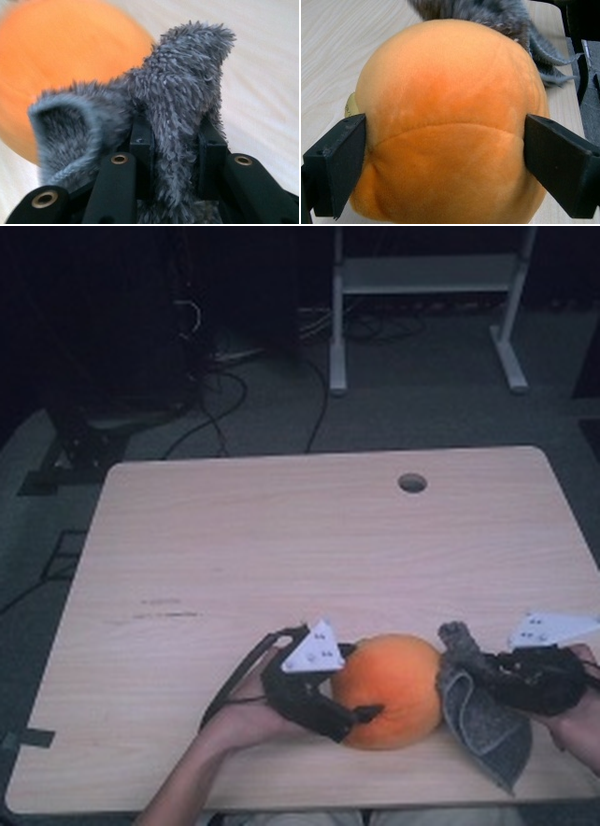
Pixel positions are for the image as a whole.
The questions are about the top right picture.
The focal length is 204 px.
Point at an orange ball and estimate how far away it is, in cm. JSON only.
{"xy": [448, 117], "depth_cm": 7.9}
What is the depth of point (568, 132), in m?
0.071
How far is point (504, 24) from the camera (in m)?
0.158
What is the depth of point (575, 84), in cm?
25.1
